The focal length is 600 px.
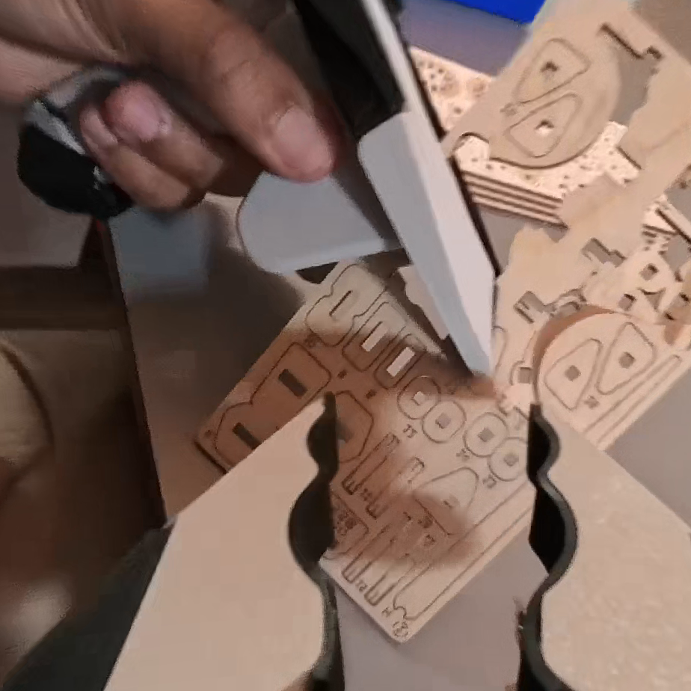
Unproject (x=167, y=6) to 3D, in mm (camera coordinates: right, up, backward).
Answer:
(-37, 72, -158)

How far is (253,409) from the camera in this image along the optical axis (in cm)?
18.0

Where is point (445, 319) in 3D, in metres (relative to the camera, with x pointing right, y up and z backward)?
(0.027, 0.006, -0.157)

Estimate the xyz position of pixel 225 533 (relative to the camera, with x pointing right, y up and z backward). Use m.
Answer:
(-0.018, -0.029, -0.092)

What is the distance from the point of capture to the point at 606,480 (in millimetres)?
95

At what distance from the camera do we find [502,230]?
0.307 metres

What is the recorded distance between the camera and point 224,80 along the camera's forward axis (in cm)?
15.7

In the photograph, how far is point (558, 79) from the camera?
0.542 ft

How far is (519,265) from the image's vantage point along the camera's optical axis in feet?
0.537

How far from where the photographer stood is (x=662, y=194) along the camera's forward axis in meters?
0.156

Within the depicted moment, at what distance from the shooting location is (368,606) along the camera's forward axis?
0.167m

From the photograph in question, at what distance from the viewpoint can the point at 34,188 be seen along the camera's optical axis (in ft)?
0.705
